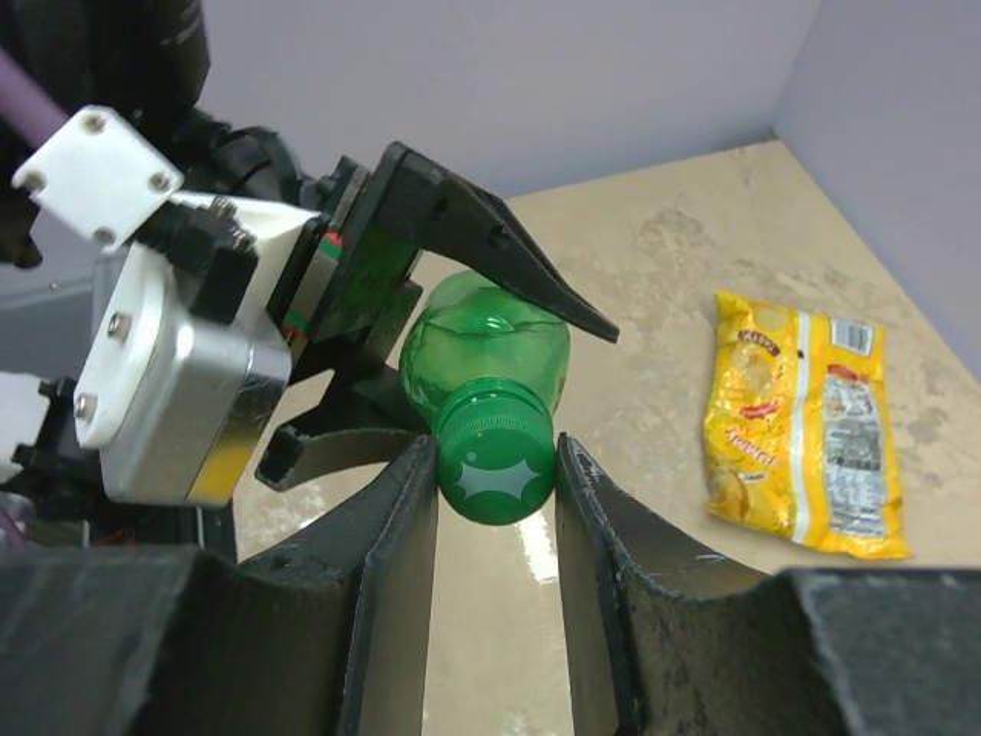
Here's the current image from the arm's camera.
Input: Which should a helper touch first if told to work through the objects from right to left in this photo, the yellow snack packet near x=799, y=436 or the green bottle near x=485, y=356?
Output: The yellow snack packet
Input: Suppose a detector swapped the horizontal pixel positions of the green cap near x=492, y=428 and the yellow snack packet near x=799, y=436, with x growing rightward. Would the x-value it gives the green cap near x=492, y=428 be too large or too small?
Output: Too large
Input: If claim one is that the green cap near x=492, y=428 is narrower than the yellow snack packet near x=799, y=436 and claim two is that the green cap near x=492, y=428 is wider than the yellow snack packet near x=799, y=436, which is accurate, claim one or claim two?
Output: Claim one
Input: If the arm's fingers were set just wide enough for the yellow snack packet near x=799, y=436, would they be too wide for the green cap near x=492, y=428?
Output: Yes
